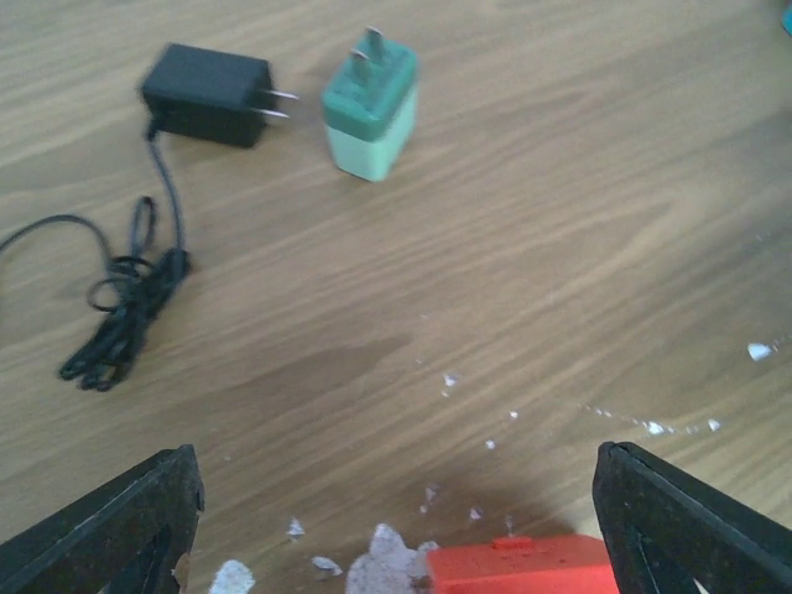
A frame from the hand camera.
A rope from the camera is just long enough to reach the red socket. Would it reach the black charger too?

no

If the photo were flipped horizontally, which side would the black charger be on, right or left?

right

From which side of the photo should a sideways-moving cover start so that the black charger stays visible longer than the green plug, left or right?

right

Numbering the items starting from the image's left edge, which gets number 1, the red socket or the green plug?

the green plug

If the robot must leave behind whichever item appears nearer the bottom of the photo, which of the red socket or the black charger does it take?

the black charger

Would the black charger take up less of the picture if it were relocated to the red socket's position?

no

